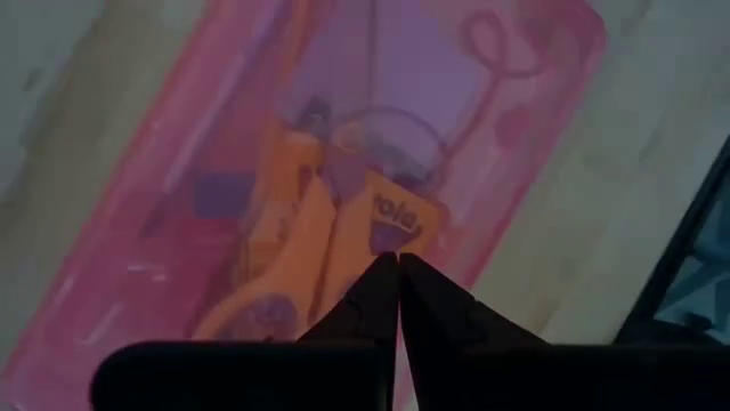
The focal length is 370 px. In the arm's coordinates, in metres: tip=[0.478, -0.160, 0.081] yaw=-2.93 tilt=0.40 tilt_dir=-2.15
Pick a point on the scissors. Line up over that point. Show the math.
Scissors: pixel (291, 244)
Where the gripper would land: (343, 236)
Offset right in the image: about -0.025 m
Offset up in the image: about -0.004 m
Image right, in the arm's axes = (cos(yaw), sin(yaw)) = (cos(-2.93), sin(-2.93)) = (-0.978, -0.210)
Image up, in the arm's axes = (-sin(yaw), cos(yaw)) = (0.210, -0.978)
Move = offset right * image right + offset up * image up = -0.025 * (-0.978, -0.210) + (-0.004) * (0.210, -0.978) = (0.024, 0.009) m
New position = tip + move = (0.478, -0.160) + (0.024, 0.009) = (0.502, -0.151) m
Length of the move = sqrt(0.024^2 + 0.009^2) = 0.026 m
Already lined up (within 0.02 m)? 0.026 >= 0.02, so no
